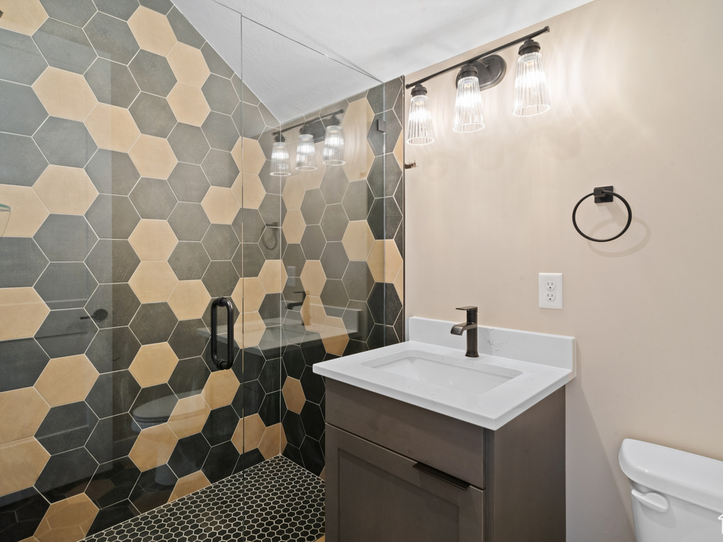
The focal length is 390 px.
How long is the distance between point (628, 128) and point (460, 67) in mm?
720

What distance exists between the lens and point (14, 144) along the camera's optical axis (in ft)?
3.54

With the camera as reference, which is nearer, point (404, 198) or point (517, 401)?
point (517, 401)

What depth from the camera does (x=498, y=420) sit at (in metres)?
0.97

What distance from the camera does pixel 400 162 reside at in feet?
6.36

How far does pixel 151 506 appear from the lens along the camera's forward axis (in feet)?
4.56

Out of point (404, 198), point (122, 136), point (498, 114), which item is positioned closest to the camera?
point (122, 136)

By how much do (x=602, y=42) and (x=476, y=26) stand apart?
462mm

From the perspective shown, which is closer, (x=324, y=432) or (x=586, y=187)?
(x=586, y=187)

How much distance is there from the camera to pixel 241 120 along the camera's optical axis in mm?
1472

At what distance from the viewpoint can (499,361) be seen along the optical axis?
1524 millimetres

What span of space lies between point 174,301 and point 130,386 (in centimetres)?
32

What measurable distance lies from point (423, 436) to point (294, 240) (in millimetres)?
905

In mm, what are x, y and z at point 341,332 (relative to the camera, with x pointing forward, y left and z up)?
(1823, 96, -291)

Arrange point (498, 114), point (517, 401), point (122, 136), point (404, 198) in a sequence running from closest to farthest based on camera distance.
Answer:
1. point (517, 401)
2. point (122, 136)
3. point (498, 114)
4. point (404, 198)

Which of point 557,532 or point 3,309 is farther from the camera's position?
point 557,532

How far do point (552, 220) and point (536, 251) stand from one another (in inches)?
4.9

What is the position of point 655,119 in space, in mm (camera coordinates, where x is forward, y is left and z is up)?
(1252, -917, 473)

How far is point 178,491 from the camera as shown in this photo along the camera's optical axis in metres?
1.44

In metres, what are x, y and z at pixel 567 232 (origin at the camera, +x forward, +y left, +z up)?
(1.43, -0.74, 0.14)

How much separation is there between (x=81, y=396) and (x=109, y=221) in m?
0.58

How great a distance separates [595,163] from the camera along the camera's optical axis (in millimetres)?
1364

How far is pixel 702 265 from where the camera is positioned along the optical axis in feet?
3.87
